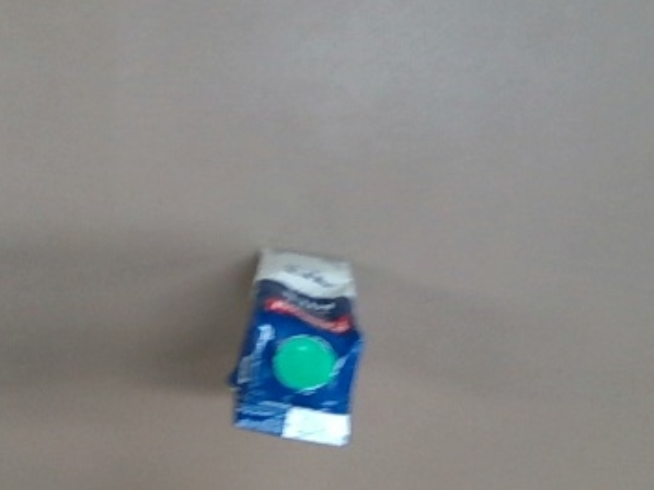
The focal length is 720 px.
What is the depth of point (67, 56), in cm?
59.1
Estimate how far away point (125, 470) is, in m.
0.658
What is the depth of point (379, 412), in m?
0.645
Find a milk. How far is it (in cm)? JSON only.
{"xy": [300, 355], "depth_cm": 43.2}
